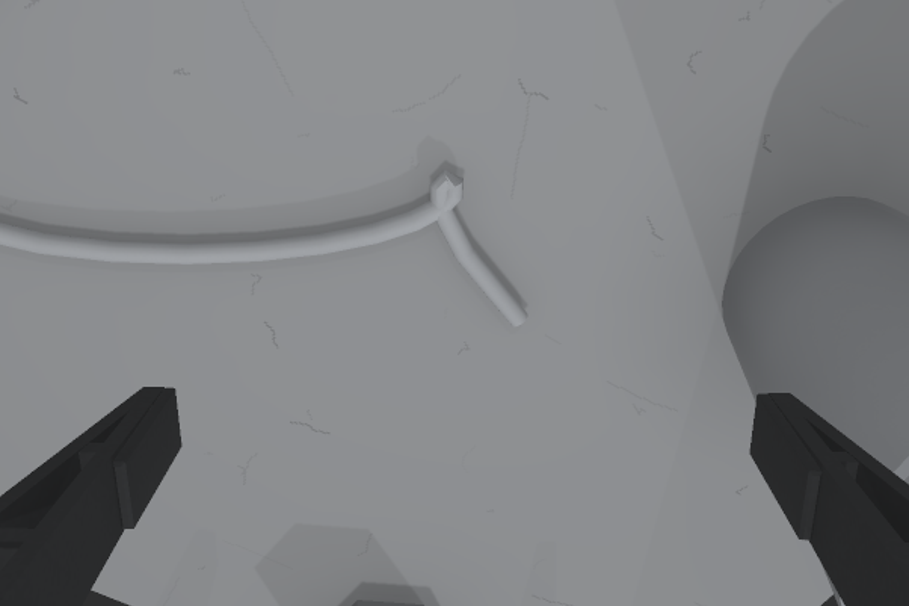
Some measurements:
Would a 10 cm advance of the TCP along its approach vector fall short of the cup?
=> No.
Which way, and how far, should the hand shift sideways to be centered on the cup?
=> Right: 8.1 cm.
Give the up/down error between the gripper's forward axis and the point at (594, 540), measured in the wrist camera view.
=> Down: 11.2 cm.
How far is the fingertip position from the point at (441, 200)?
=> 10.1 cm.
I need to center on the point at (594, 540). Shift left or right?
=> Right.
